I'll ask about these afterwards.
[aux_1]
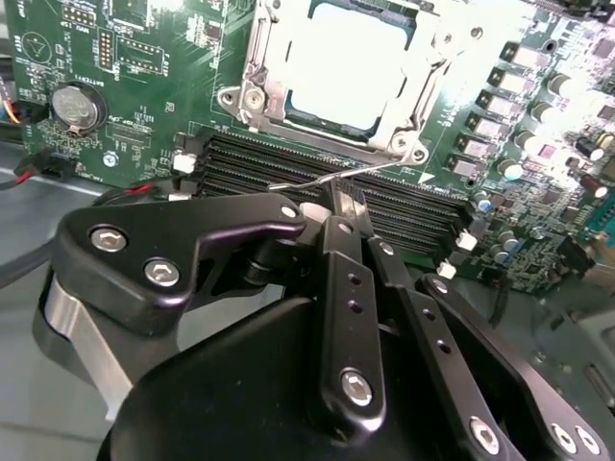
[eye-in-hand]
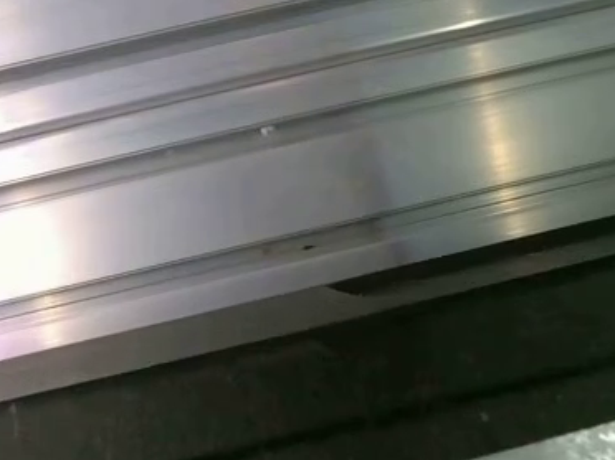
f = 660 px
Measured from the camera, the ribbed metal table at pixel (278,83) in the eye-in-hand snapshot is 0.233 m away.
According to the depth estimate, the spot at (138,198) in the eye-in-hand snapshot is 0.232 m from the camera.
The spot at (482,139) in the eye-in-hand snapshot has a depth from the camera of 0.238 m.
